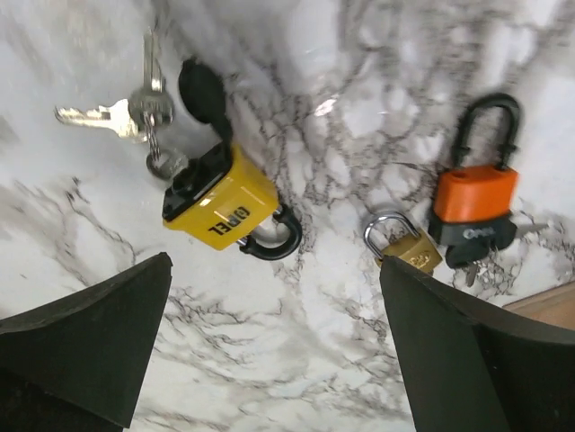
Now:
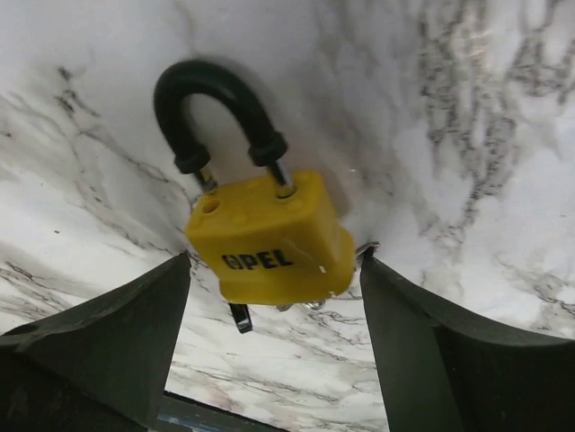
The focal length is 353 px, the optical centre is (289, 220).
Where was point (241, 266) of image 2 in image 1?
moved
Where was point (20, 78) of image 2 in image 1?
[46, 181]
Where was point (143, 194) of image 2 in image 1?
[102, 249]
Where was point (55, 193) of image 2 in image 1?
[36, 247]
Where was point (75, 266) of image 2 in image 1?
[25, 305]
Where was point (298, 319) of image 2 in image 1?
[198, 343]
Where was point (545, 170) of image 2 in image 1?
[331, 239]
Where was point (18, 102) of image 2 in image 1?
[38, 192]
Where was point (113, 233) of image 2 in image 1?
[70, 277]
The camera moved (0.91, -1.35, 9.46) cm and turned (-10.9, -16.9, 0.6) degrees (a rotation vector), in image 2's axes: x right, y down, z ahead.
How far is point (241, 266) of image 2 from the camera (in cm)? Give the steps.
Match in image 1: it moved, so can't triangulate
Depth by eye: about 11.2 cm
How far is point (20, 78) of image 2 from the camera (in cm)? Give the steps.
Match in image 1: (46, 181)
Lens distortion: small
Corrected for the turn = (46, 181) rotated by (10.9, 16.9, -0.6) degrees = (171, 123)
Shift in x = 171 - 20 = 151 px
Pixels from centre = 171 - 289 = -118 px
Depth = (focal length * move right - pixels from centre * move ahead) / shift = (353 * 0.91 - (-118) * 9.46) / 151 = (321.23 - (-1116.28)) / 151 = 1437.51 / 151 = 9.5 cm
